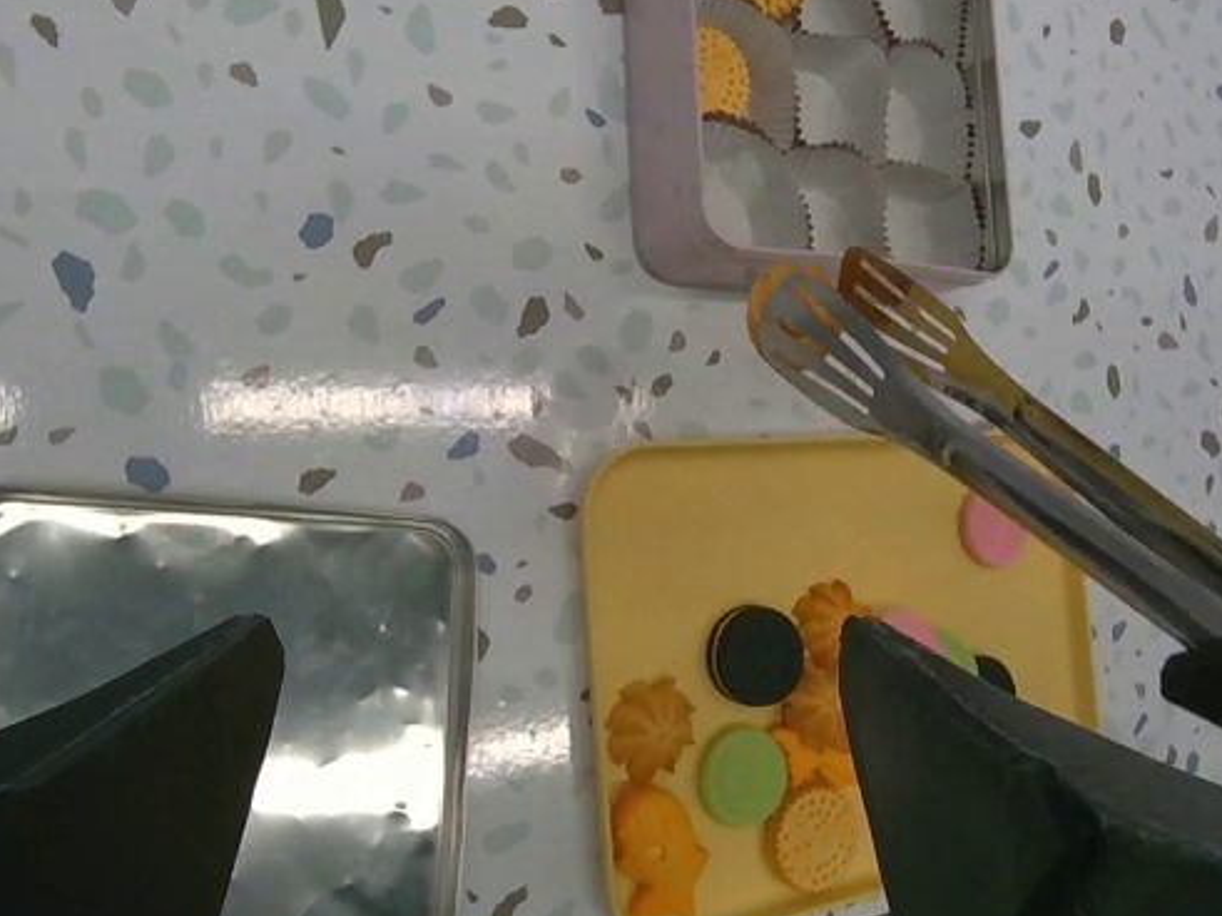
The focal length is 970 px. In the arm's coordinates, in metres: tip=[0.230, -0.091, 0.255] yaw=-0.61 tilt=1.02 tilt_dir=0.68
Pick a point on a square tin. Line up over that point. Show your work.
Square tin: pixel (650, 93)
Spot straight below the gripper: (309, 602)
Gap right in the picture ≈ 0.133 m
Gap up in the picture ≈ 0.223 m
Picture right, in the arm's axes = (cos(yaw), sin(yaw)) = (cos(-0.61), sin(-0.61)) = (0.820, -0.573)
Picture up, in the arm's axes = (-sin(yaw), cos(yaw)) = (0.573, 0.820)
Move = gap right · picture right + gap up · picture up = 0.133 · (0.820, -0.573) + 0.223 · (0.573, 0.820) = (0.237, 0.107) m
New position = tip + move = (0.230, -0.091) + (0.237, 0.107) = (0.467, 0.016) m
Distance to move = √(0.237² + 0.107²) = 0.260 m
Lined up before moving (within 0.02 m)? 0.260 ≥ 0.02, so no
